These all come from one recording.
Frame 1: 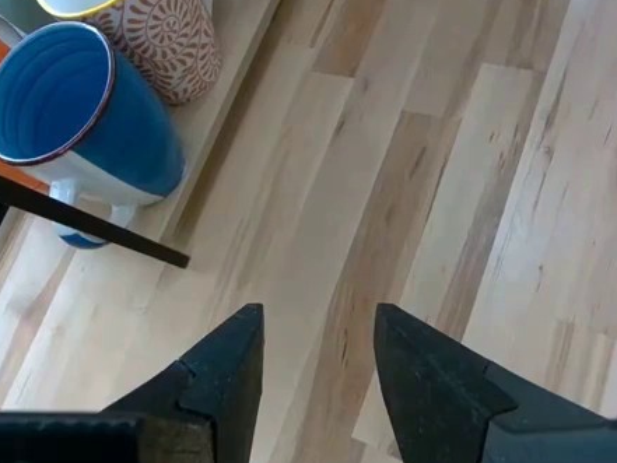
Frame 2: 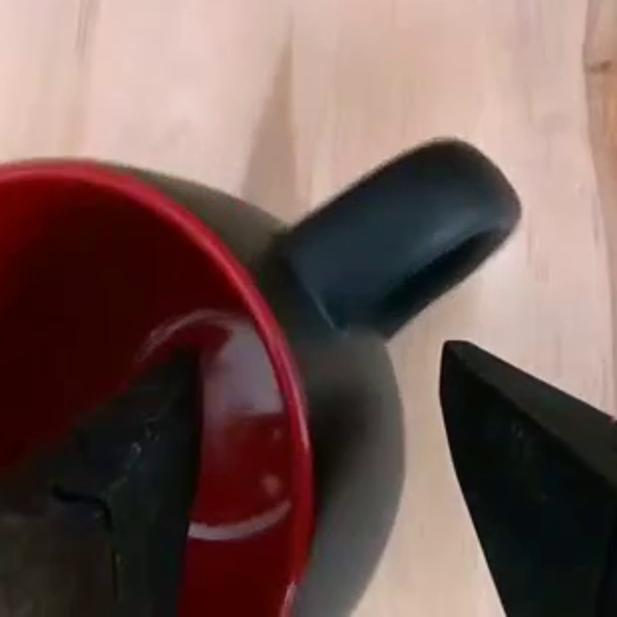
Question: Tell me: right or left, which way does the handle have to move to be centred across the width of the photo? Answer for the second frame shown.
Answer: left

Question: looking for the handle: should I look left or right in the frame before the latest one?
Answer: left

